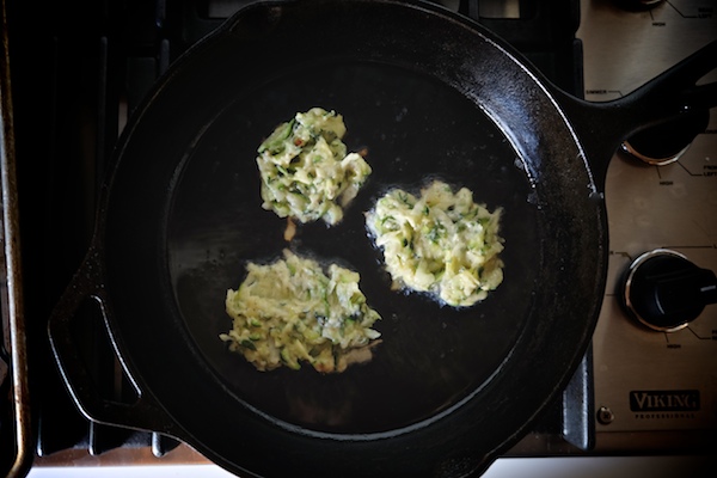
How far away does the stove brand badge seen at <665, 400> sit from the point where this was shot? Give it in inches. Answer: 26.8 in
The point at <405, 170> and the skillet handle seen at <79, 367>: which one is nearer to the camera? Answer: the skillet handle seen at <79, 367>
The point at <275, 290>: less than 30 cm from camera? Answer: no
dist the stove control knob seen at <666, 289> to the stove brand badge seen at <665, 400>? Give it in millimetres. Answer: 90 mm
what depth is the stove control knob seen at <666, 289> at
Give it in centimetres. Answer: 63.9 cm
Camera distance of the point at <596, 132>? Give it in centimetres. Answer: 64.9 cm
